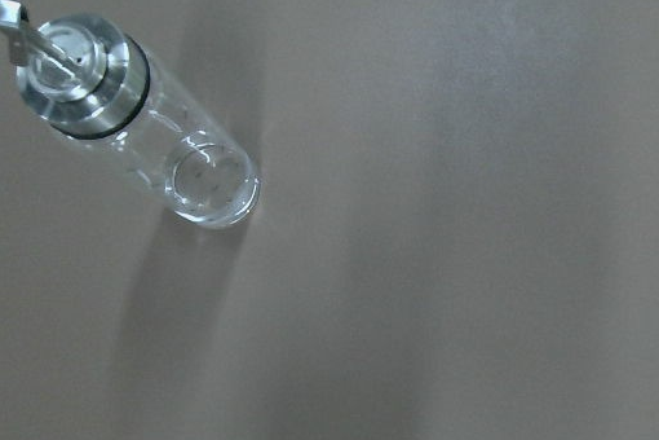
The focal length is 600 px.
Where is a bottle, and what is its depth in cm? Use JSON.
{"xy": [97, 86], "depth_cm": 24.9}
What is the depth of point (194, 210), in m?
0.367
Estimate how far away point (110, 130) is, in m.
0.263
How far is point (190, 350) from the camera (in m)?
0.395
